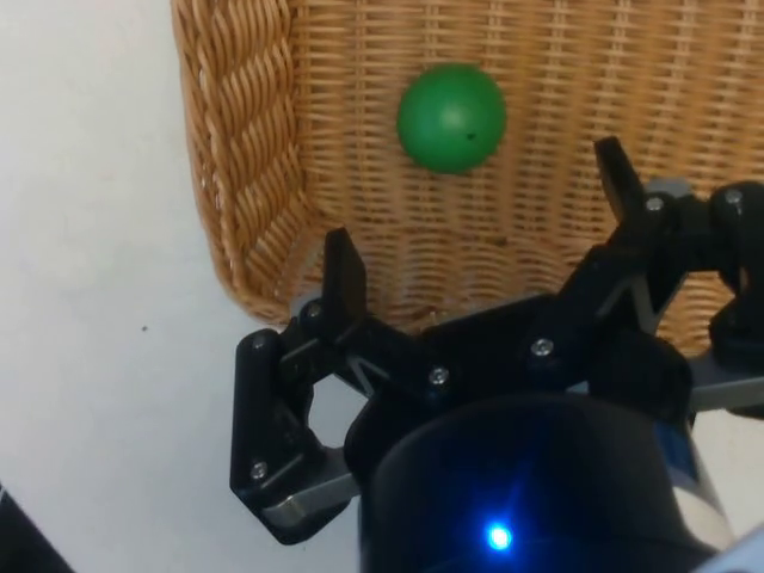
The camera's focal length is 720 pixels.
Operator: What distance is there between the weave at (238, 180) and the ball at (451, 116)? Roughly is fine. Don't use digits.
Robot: Four inches
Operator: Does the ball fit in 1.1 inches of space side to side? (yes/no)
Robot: No
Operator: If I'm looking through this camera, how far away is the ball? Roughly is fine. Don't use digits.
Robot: Eleven inches
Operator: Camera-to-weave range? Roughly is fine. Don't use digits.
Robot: Twelve inches
